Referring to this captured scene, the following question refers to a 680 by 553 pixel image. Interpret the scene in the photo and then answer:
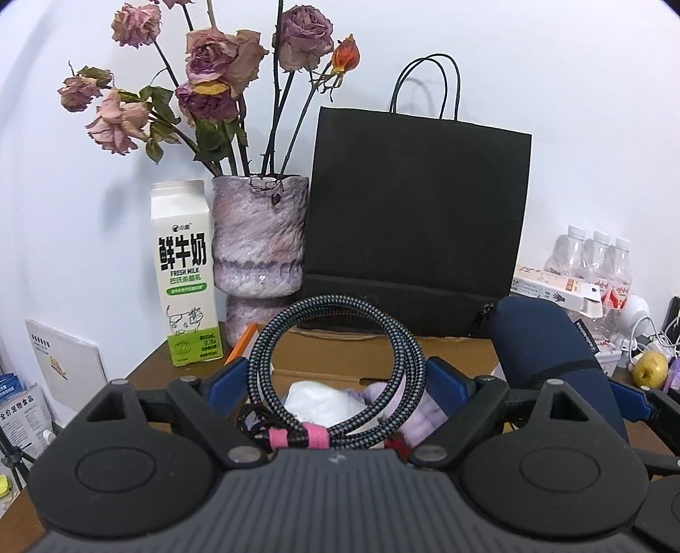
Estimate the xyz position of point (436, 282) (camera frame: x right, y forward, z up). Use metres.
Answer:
(0.115, 0.362, 0.001)

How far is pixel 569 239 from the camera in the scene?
0.404 meters

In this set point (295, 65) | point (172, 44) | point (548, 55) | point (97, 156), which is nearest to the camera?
point (295, 65)

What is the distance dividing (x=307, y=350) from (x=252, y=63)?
1.054 feet

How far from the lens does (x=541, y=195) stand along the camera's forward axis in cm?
41.4

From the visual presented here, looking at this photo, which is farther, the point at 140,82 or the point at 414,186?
the point at 140,82

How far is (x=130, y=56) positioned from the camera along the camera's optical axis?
1.295 ft

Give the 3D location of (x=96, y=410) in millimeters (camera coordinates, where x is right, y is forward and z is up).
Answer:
(-70, 66, -37)

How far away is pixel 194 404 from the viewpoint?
3.08 inches

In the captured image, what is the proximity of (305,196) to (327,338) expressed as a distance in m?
0.172

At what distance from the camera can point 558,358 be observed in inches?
5.31

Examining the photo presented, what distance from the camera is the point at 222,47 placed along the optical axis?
0.672 feet

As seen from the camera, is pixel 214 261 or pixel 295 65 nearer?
pixel 295 65

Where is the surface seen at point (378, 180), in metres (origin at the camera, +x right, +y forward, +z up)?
(0.044, 0.340, 0.115)

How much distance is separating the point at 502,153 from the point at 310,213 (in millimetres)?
233

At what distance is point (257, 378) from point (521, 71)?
540 mm

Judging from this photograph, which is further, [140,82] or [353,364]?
[140,82]

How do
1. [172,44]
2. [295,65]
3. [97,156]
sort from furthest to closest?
[97,156] → [172,44] → [295,65]

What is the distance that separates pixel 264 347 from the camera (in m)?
0.151

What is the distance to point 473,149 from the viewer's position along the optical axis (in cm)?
30.8

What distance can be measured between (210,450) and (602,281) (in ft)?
1.873

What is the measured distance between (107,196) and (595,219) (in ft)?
2.988

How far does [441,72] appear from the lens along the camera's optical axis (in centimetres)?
34.8
